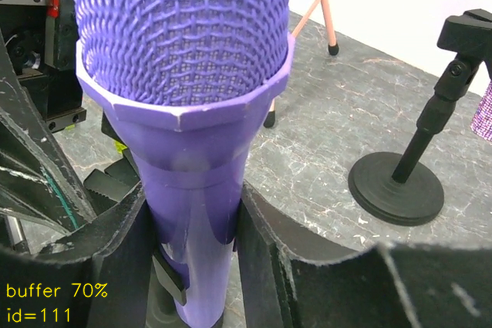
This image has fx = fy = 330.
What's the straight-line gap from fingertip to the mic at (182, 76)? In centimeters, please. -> roughly 9.3cm
